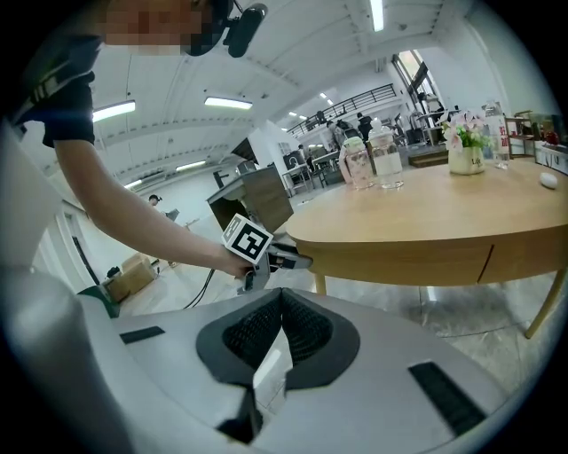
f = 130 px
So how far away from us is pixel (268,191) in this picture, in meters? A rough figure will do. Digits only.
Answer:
1.21
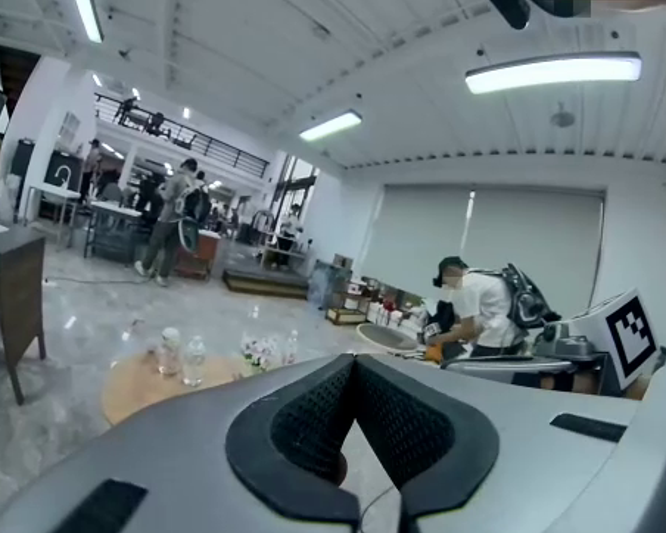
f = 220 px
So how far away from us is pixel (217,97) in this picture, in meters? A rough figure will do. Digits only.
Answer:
2.79
